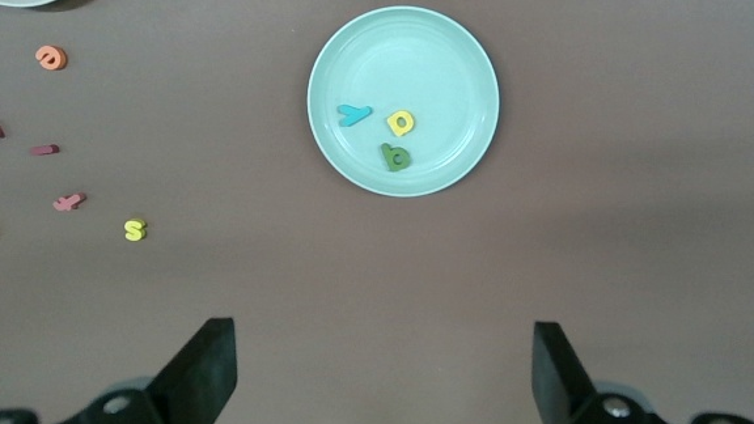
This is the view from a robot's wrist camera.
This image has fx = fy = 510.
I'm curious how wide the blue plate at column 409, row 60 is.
197 mm.
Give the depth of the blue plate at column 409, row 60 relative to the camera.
534 mm.
